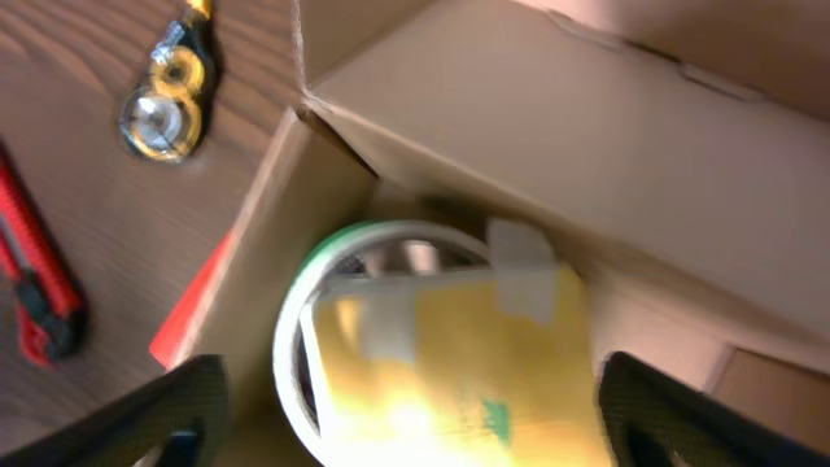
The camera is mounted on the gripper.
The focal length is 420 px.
The gripper's remaining advance to be level with the red box cutter is 4.5 in.
Seen from the wrist camera, the red box cutter is offset from the fingertips by 7.8 in to the left.
